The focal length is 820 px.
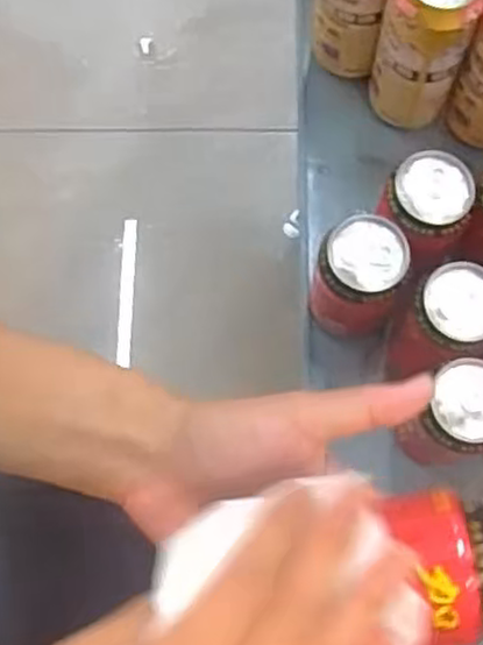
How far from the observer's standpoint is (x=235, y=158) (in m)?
1.657

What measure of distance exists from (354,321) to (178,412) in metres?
0.254

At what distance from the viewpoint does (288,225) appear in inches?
59.22

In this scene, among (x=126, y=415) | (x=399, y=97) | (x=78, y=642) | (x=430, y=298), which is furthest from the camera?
(x=399, y=97)

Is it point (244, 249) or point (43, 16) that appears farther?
point (43, 16)

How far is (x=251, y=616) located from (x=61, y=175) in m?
1.536

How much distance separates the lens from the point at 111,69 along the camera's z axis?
1832 millimetres

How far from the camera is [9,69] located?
184.0 cm

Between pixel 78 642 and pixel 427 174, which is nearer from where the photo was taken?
pixel 78 642

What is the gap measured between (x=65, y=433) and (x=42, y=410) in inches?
0.61

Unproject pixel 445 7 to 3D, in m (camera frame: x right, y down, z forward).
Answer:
(0.133, -0.206, 0.528)

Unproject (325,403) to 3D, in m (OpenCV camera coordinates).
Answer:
(0.037, 0.036, 0.363)

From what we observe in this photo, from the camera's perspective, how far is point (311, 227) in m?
0.686

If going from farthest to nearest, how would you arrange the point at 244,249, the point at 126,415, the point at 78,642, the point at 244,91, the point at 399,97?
the point at 244,91 > the point at 244,249 > the point at 399,97 > the point at 126,415 > the point at 78,642

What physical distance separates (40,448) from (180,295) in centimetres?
122.4

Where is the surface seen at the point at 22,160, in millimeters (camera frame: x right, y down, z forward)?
(-435, -327, 1724)

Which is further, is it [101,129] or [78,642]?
[101,129]

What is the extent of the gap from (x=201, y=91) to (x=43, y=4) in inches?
15.30

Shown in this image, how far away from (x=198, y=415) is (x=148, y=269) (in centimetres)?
125.6

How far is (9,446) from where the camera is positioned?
0.399 meters

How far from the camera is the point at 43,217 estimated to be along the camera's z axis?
1.766m

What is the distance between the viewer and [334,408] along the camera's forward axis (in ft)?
1.190

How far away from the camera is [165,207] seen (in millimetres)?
1727
